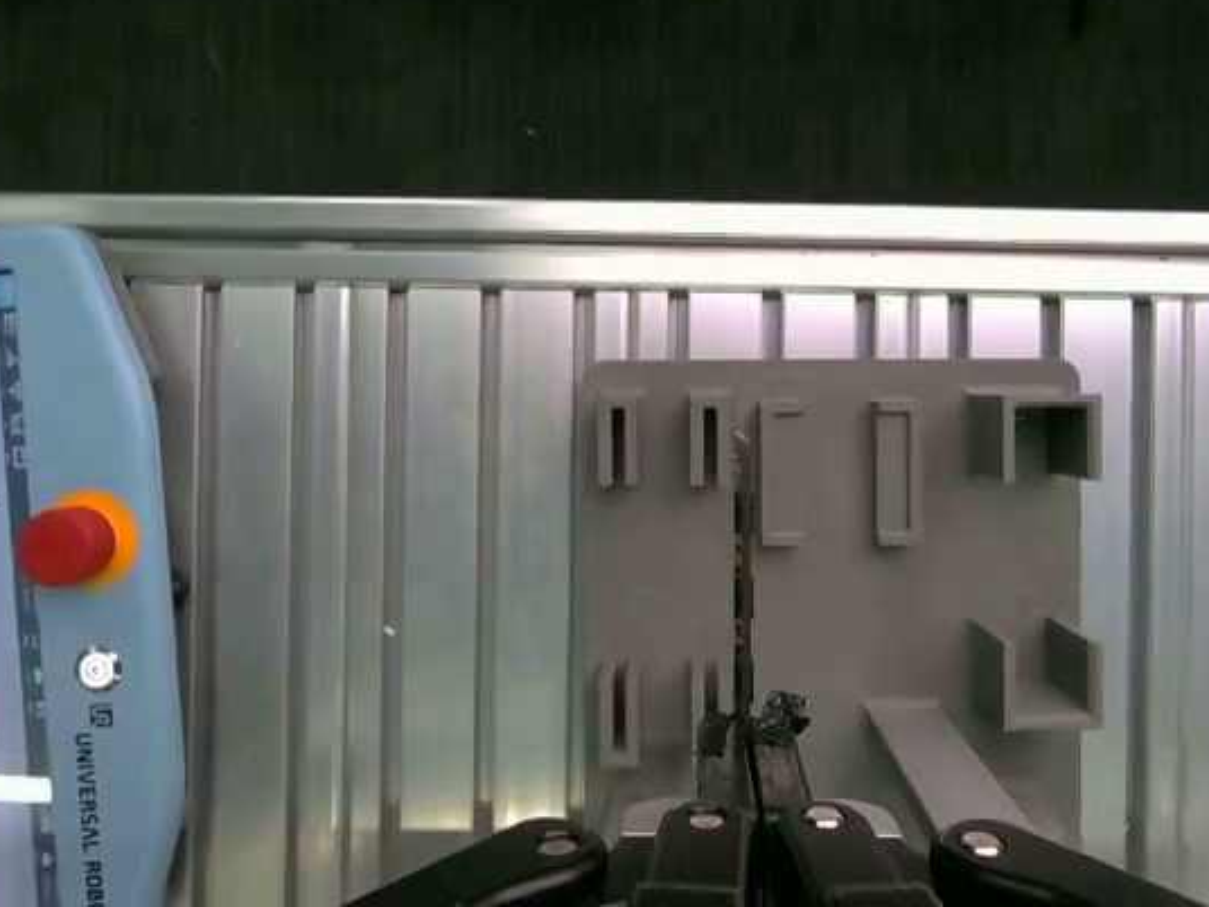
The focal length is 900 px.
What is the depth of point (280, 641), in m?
0.374
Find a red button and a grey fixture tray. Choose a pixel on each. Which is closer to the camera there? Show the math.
Red button: at (71, 542), depth ≈ 31.6 cm
Grey fixture tray: at (871, 594), depth ≈ 36.9 cm
Comparison: 31.6 < 36.9
Answer: red button
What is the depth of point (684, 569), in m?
0.369
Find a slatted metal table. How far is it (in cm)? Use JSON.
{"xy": [422, 504], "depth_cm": 37.4}
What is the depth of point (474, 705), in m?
0.375
